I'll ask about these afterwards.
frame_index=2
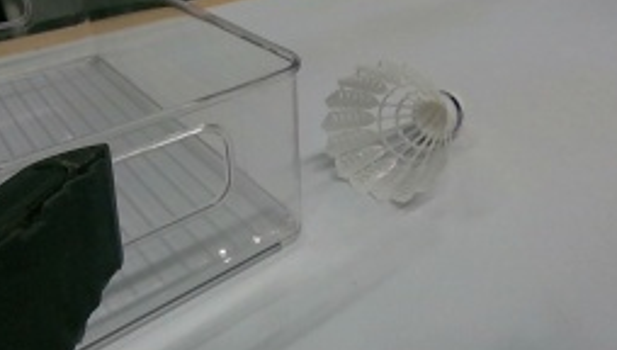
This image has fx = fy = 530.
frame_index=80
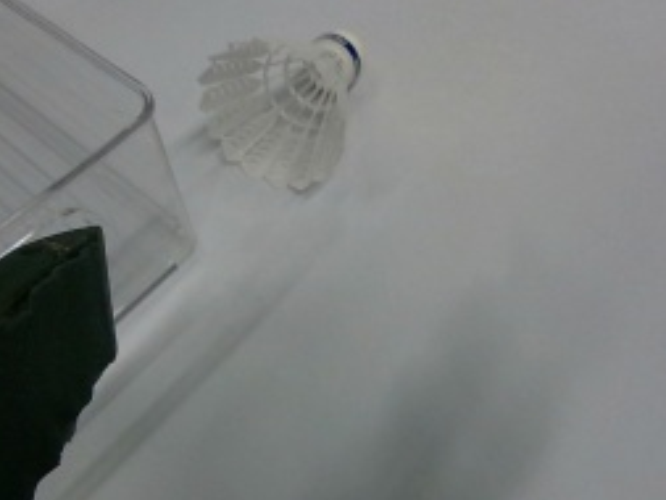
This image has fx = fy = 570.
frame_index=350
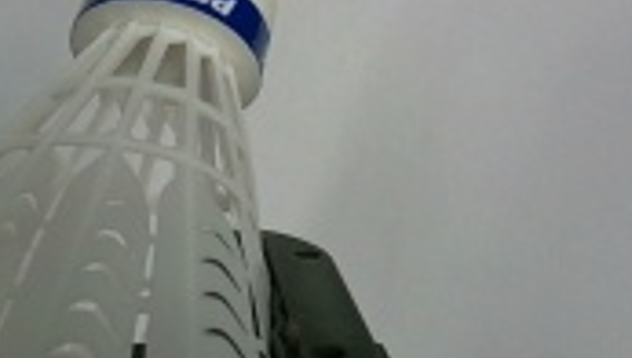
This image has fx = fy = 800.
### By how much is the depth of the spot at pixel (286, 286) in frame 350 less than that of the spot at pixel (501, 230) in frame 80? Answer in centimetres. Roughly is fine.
13

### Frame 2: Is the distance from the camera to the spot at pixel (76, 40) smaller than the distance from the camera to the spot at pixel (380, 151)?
no

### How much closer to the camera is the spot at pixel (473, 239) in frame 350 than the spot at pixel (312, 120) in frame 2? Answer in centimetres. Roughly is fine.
4

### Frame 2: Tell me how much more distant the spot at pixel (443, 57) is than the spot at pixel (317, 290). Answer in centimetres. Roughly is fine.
18

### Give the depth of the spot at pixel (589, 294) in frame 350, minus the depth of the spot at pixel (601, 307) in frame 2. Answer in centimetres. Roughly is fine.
8

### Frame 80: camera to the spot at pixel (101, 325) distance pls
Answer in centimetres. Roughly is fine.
9

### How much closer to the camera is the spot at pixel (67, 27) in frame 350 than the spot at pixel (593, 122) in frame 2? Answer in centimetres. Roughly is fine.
5

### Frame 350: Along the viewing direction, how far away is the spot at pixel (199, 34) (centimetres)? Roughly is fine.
12

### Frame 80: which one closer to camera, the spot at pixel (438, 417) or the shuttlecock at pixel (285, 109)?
spot at pixel (438, 417)

